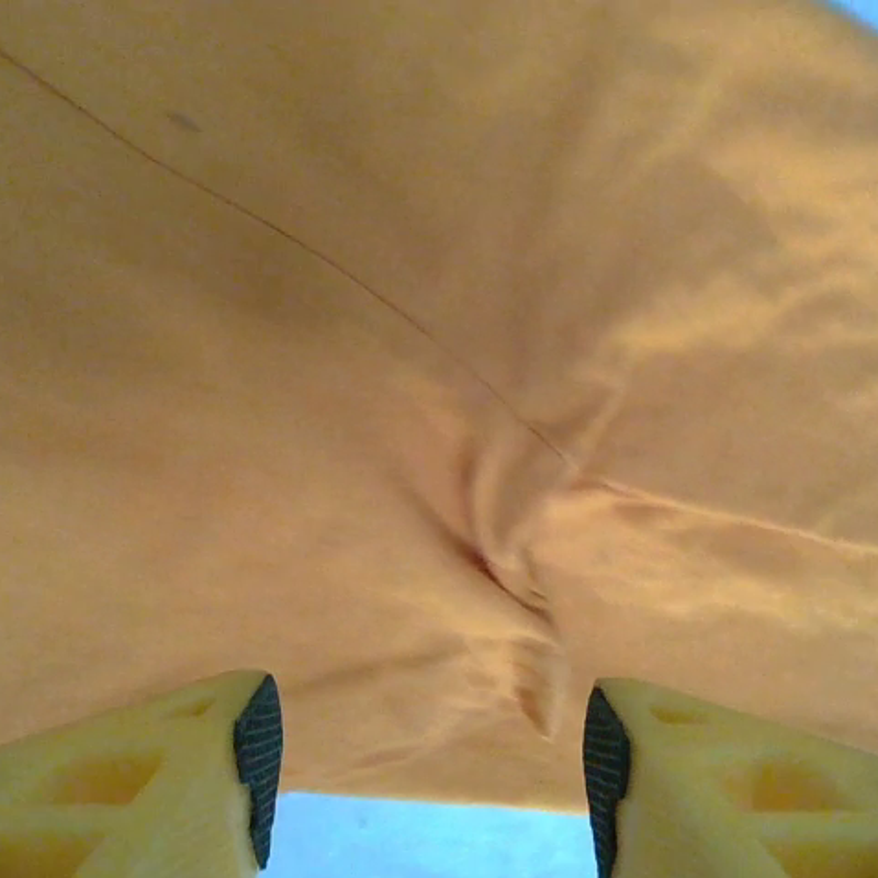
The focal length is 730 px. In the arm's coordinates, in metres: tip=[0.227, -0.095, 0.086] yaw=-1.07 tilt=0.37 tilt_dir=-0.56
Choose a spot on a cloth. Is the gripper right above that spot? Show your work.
Cloth: pixel (449, 362)
Going straight down, the gripper lands at: (325, 510)
Gap right in the picture ≈ 0.029 m
Gap up in the picture ≈ 0.032 m
Picture right, in the arm's axes = (cos(yaw), sin(yaw)) = (cos(-1.07), sin(-1.07)) = (0.480, -0.877)
Picture up, in the arm's axes = (-sin(yaw), cos(yaw)) = (0.877, 0.480)
Move = gap right * picture right + gap up * picture up = 0.029 * (0.480, -0.877) + 0.032 * (0.877, 0.480) = (0.042, -0.010) m
Target = tip + move = (0.227, -0.095) + (0.042, -0.010) = (0.269, -0.105) m
Length of the move = sqrt(0.042^2 + (-0.010)^2) = 0.043 m
Lined up (within 0.02 m)? 0.043 >= 0.02, so no
